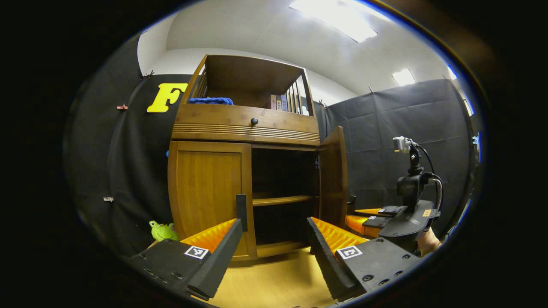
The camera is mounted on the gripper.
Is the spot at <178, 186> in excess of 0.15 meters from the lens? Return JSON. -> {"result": true}
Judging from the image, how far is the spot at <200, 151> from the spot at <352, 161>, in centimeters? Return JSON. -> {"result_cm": 123.3}
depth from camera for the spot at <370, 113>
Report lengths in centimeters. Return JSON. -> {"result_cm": 99.2}
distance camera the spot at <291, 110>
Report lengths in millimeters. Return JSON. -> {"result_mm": 855}
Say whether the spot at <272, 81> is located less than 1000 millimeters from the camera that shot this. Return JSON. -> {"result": true}
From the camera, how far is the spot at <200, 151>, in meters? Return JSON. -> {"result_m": 0.391}
